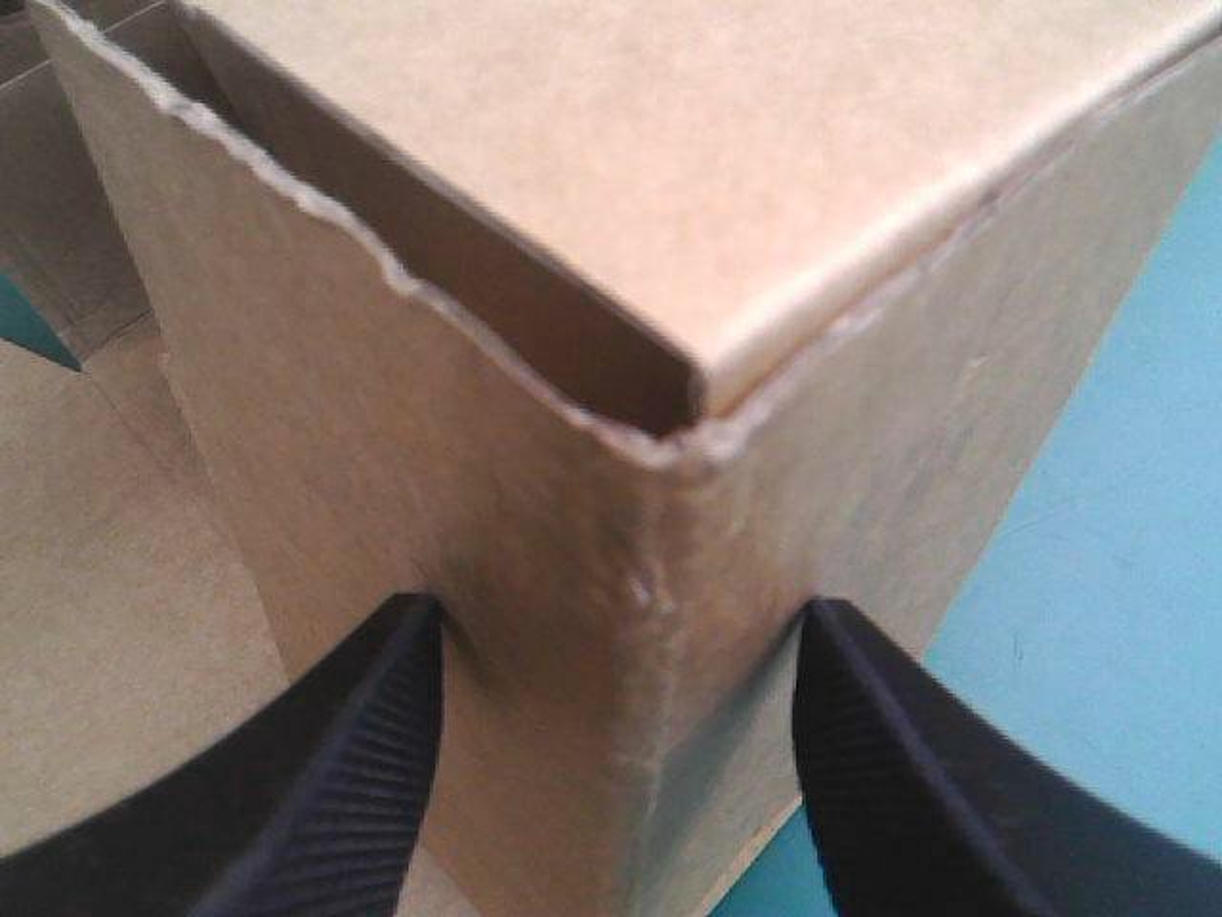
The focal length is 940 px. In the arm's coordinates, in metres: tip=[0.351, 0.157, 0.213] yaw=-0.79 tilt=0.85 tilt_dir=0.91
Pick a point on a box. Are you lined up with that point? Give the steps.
Box: at (613, 325)
Where the gripper would land if lowered straight down: (619, 662)
Error right in the image ~ 0.006 m
Error up in the image ~ 0.017 m
Image right, in the arm's axes = (cos(yaw), sin(yaw)) = (cos(-0.79), sin(-0.79)) = (0.704, -0.710)
Image up, in the arm's axes = (-sin(yaw), cos(yaw)) = (0.710, 0.704)
Move = error right * image right + error up * image up = 0.006 * (0.704, -0.710) + 0.017 * (0.710, 0.704) = (0.016, 0.008) m
New position = tip + move = (0.351, 0.157) + (0.016, 0.008) = (0.367, 0.165) m
Distance to move = sqrt(0.016**2 + 0.008**2) = 0.018 m
Lined up (within 0.02 m)? 0.018 < 0.02, so yes
